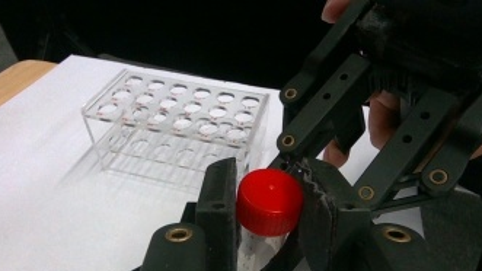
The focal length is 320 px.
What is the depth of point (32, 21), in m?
1.21
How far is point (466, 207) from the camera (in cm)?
110.6
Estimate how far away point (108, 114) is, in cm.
28.0
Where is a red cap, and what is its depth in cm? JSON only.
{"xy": [270, 195], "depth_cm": 9.8}
